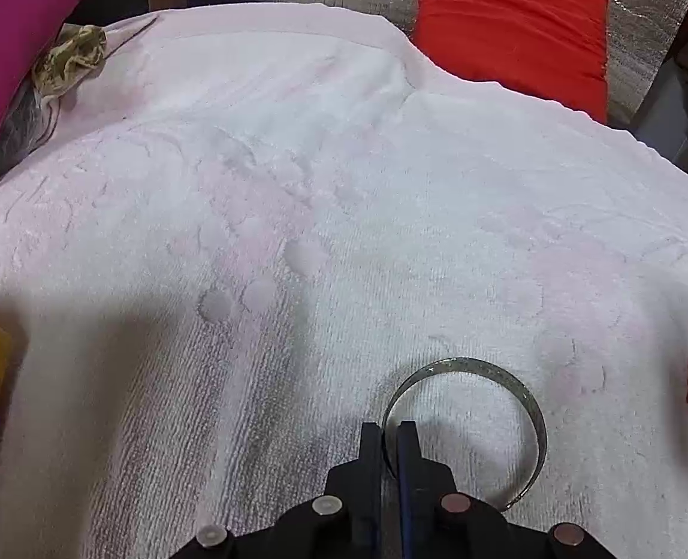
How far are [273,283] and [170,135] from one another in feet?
0.627

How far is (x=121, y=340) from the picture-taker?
5.20 inches

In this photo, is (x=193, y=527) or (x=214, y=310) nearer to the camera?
(x=193, y=527)

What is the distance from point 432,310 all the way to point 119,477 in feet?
0.457

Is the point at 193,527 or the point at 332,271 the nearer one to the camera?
the point at 193,527

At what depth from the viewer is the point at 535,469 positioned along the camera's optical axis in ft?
0.354

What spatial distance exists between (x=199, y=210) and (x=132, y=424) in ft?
0.377

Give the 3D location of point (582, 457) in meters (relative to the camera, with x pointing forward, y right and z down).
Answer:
(0.109, 0.092, 0.066)

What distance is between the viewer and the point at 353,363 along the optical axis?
13.5 cm

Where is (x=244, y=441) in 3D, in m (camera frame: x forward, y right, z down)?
(0.112, -0.035, 0.053)

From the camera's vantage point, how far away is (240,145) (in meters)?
0.238

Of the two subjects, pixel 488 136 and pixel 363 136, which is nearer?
pixel 363 136

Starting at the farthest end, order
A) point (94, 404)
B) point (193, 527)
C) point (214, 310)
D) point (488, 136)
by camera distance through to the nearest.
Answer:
point (488, 136) → point (214, 310) → point (94, 404) → point (193, 527)

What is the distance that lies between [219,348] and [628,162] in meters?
0.474

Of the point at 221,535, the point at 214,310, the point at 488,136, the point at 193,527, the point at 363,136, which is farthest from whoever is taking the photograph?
the point at 488,136

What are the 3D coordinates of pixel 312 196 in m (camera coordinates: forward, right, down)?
(0.197, -0.017, -0.045)

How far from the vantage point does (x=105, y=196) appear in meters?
0.201

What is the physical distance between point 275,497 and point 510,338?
0.370 feet

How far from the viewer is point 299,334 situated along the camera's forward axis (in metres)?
0.141

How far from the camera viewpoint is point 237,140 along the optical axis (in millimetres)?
245

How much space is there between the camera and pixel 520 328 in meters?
0.148

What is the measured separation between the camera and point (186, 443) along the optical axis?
0.108 metres

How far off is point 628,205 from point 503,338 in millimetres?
227
